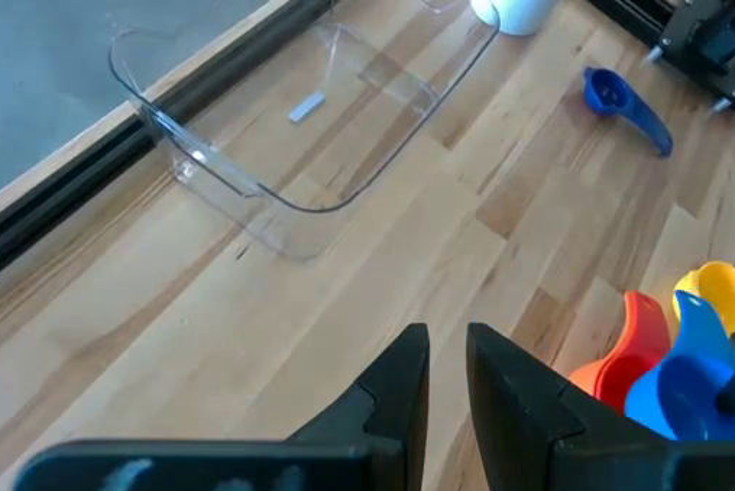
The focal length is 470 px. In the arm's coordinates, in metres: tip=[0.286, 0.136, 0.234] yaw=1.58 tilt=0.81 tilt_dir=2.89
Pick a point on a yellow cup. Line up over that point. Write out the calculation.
Yellow cup: at (716, 281)
Going straight down, the gripper lands at: (334, 433)
Error right in the image ≈ 0.349 m
Error up in the image ≈ 0.139 m
Image right, in the arm's axes = (cos(yaw), sin(yaw)) = (cos(1.58), sin(1.58)) = (-0.009, 1.000)
Image up, in the arm's axes = (-sin(yaw), cos(yaw)) = (-1.000, -0.009)
Move = error right × image right + error up × image up = 0.349 × (-0.009, 1.000) + 0.139 × (-1.000, -0.009) = (-0.142, 0.348) m
Goal = tip + move = (0.286, 0.136) + (-0.142, 0.348) = (0.144, 0.484) m
Length of the move = √((-0.142)² + 0.348²) = 0.376 m
Lined up before moving (within 0.02 m)? 0.376 ≥ 0.02, so no
